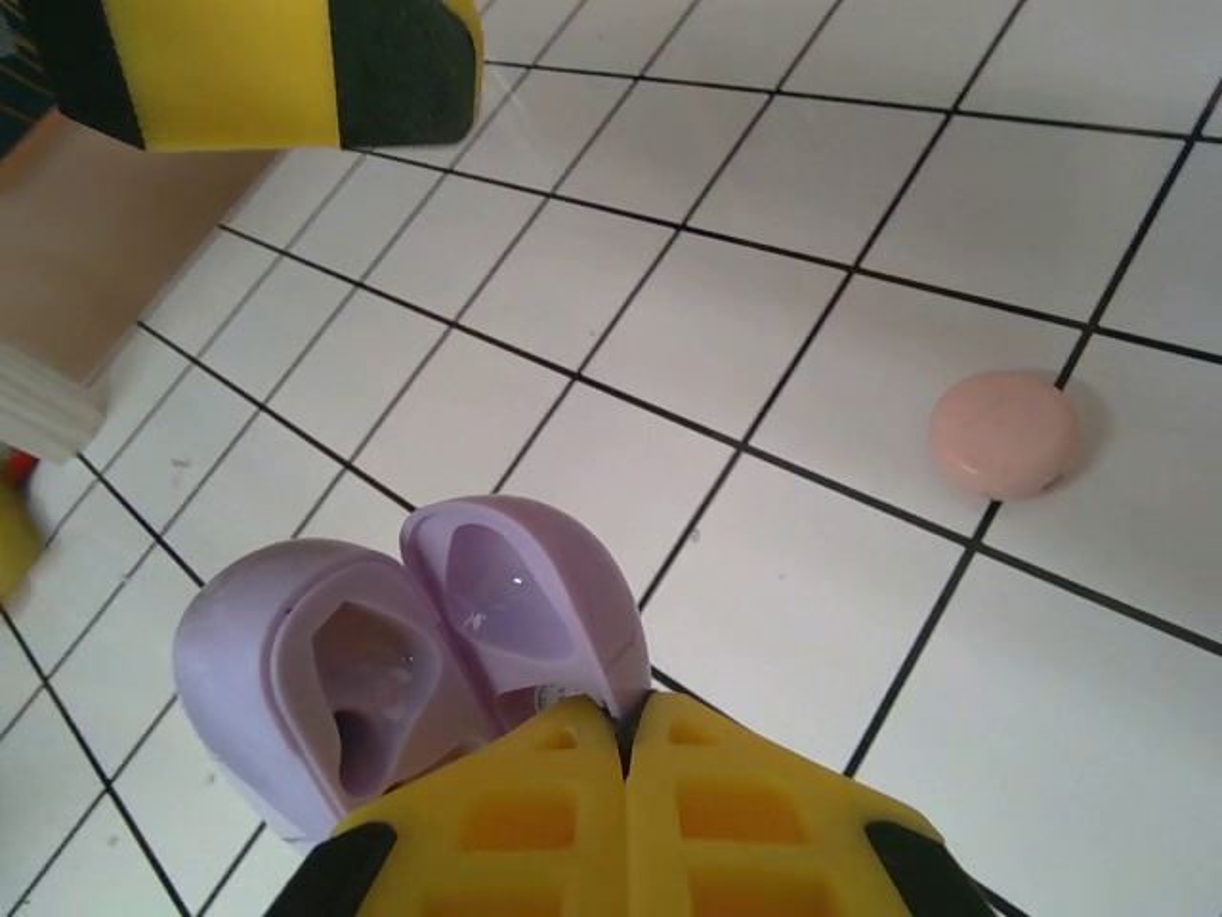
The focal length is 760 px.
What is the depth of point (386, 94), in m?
0.104
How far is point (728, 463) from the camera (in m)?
0.324
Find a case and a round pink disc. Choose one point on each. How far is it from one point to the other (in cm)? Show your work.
Case: pixel (401, 669), depth ≈ 8.4 cm
Round pink disc: pixel (1003, 434), depth ≈ 26.4 cm
Gap across the image ≈ 16.5 cm
Depth gap = 26.4 − 8.4 = 18.0 cm
Total distance = √(gap across the image² + depth gap²) = √(16.5² + 18.0²) = 24.4 cm
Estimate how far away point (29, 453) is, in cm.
54.9
